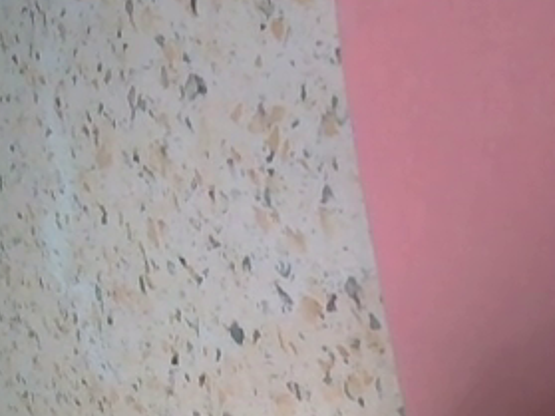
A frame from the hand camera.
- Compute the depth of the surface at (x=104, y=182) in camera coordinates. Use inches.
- approx. 5.9 inches
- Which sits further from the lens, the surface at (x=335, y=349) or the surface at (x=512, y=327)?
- the surface at (x=335, y=349)
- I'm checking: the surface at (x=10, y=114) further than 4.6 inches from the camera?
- yes
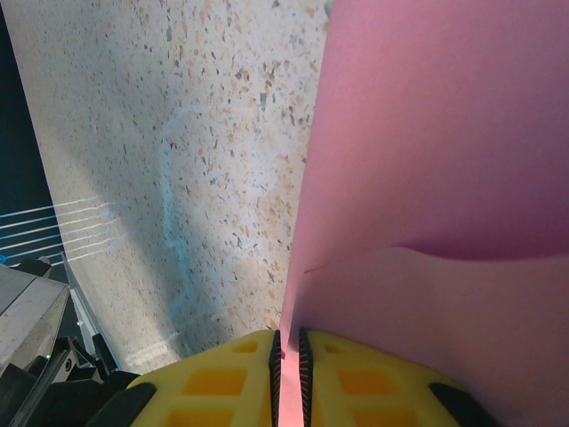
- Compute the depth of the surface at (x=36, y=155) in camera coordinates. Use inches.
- approx. 19.8 inches
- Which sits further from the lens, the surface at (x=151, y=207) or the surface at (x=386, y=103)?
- the surface at (x=151, y=207)
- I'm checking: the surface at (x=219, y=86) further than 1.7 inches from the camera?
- yes
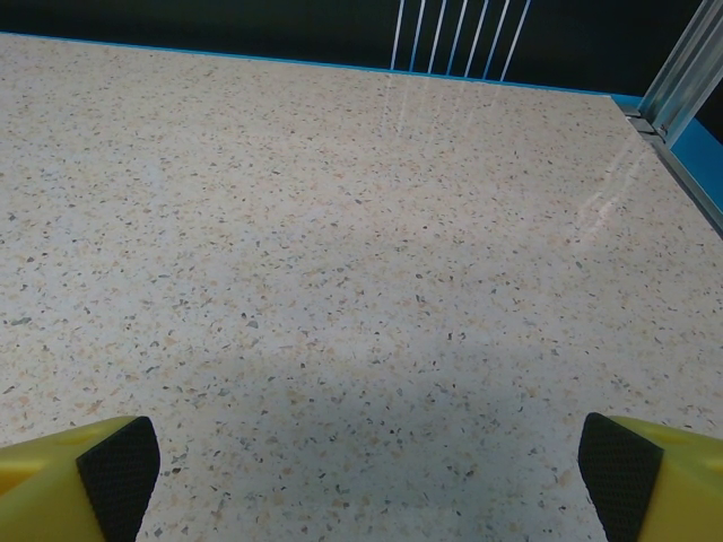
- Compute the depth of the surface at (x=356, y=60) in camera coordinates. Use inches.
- approx. 16.5 inches
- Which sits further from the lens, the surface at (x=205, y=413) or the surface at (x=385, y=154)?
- the surface at (x=385, y=154)
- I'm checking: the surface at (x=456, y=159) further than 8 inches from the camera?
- yes
